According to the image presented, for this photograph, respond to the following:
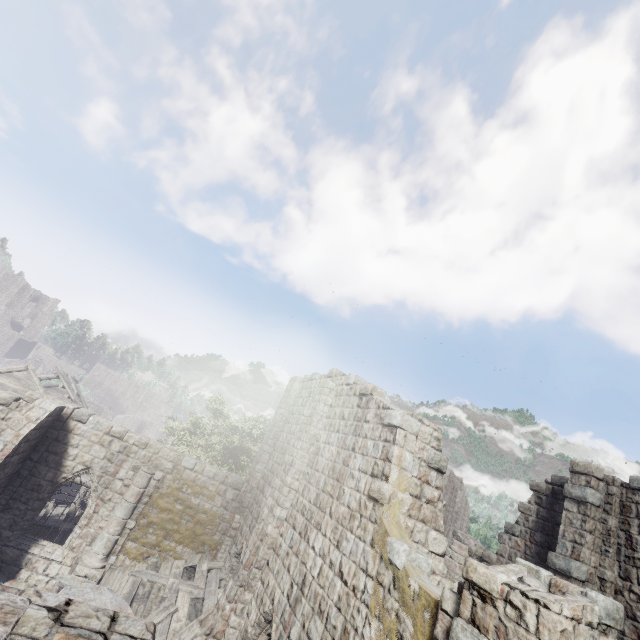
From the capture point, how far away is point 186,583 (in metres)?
12.8

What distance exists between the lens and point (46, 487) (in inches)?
516

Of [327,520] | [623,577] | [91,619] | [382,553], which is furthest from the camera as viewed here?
[623,577]

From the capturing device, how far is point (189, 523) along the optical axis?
1477 centimetres

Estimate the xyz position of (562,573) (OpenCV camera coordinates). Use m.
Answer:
(7.87, 8.23, 10.38)

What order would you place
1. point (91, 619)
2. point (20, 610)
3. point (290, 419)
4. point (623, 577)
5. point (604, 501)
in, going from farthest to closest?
1. point (290, 419)
2. point (604, 501)
3. point (623, 577)
4. point (91, 619)
5. point (20, 610)

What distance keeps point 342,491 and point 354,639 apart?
3.26 m

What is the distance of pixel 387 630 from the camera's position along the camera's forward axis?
232 inches

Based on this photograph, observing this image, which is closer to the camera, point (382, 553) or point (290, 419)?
point (382, 553)

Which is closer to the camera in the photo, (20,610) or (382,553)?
(20,610)

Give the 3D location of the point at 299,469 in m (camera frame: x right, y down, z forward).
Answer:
(-0.78, 5.66, 12.12)

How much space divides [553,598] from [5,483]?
56.3ft

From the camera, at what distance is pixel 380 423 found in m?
9.51

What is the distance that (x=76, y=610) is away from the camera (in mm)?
3000

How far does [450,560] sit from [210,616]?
10.4 metres

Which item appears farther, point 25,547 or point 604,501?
point 25,547

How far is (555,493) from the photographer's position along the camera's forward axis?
13078 millimetres

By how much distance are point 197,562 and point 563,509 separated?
49.4 feet

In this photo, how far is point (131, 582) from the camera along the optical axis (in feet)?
41.0

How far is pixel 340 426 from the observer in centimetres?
1152

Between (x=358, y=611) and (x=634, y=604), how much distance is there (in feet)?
31.8

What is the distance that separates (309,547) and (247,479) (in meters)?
8.41

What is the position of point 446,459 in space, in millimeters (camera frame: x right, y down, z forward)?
(3626, 3998, 9172)
